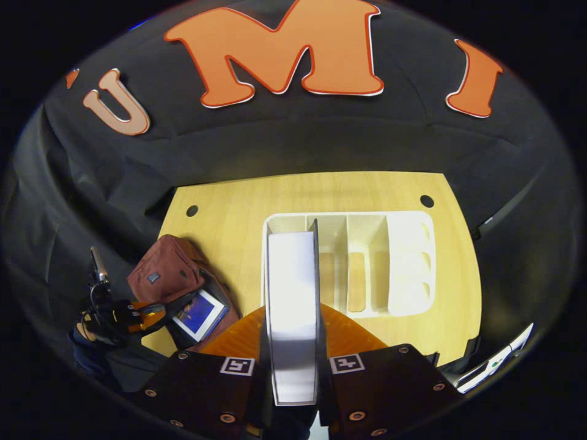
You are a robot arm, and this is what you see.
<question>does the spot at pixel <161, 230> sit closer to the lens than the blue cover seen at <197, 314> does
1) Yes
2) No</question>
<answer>2</answer>
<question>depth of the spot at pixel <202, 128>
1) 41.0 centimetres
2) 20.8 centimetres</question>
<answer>1</answer>
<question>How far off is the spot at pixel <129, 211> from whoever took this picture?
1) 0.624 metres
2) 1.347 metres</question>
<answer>1</answer>
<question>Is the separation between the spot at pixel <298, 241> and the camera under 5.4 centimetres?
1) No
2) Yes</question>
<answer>1</answer>
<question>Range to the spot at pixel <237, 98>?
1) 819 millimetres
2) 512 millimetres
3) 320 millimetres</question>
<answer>3</answer>
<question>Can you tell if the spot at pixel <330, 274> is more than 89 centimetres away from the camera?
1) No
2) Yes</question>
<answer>1</answer>
